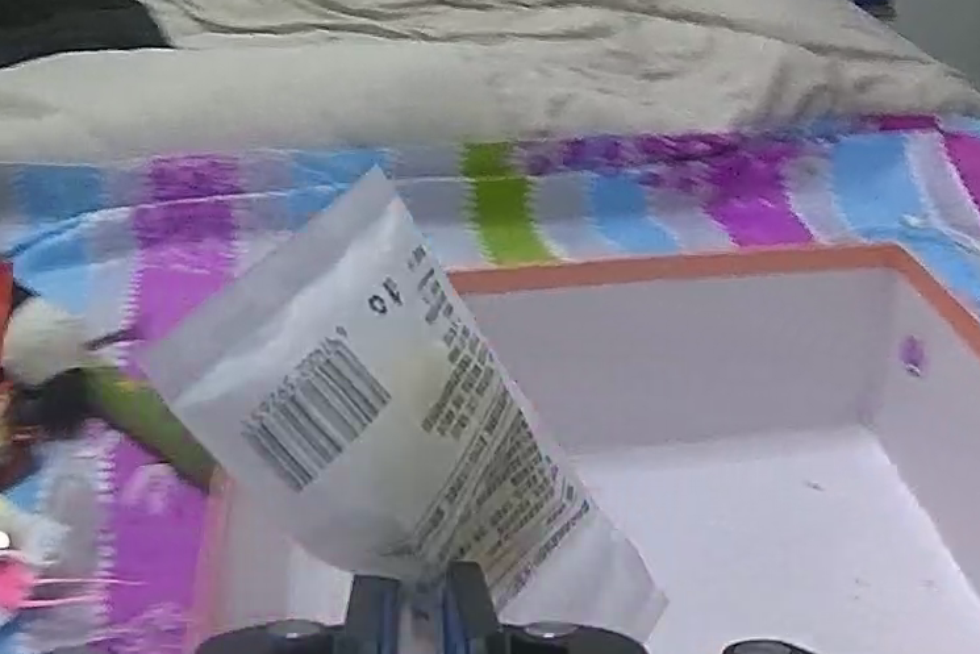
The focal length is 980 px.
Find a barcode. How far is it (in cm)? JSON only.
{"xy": [329, 396], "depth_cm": 15.0}
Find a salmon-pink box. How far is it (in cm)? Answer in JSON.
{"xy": [804, 432], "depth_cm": 52.4}
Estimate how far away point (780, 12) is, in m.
1.031
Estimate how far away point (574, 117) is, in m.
0.812
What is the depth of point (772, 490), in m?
0.489
